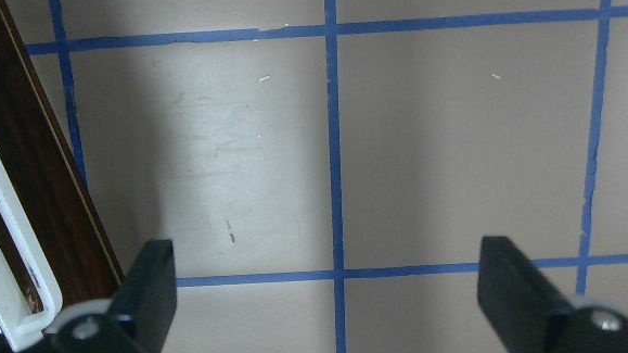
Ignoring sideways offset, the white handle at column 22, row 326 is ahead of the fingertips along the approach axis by 0.138 m.
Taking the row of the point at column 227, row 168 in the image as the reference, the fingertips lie below it.
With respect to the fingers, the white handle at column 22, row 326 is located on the left.
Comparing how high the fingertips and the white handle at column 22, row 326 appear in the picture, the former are higher.
